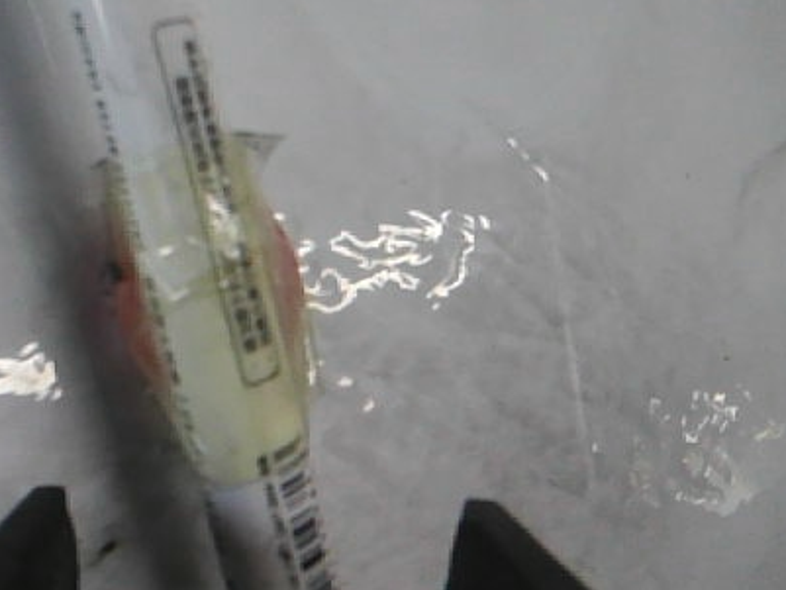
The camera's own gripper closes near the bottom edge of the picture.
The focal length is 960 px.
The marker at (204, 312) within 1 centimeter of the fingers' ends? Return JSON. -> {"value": false}
